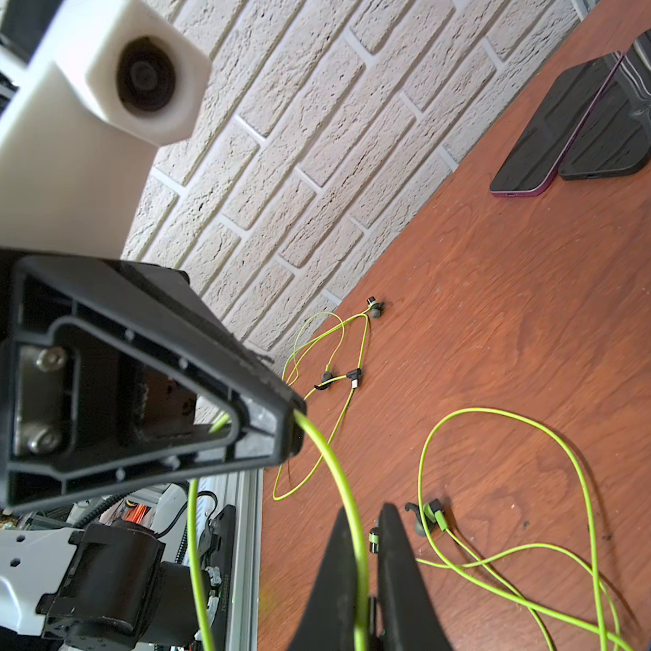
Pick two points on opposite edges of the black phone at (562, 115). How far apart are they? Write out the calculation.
Actual size ≈ 14.7 cm
Opposite edges: (511, 196), (599, 57)
Apparent size = √((599 - 511)² + (196 - 57)²) = 165 px
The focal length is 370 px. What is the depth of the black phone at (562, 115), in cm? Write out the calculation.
Distance = focal length · actual size / apparent size = 370 · 14.7 / 165 = 33.0 cm
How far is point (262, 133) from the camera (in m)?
0.48
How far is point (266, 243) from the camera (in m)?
0.54
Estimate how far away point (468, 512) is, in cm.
23.1
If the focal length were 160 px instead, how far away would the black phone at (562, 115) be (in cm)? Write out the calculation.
Distance = focal length · actual size / apparent size = 160 · 14.7 / 165 = 14.3 cm
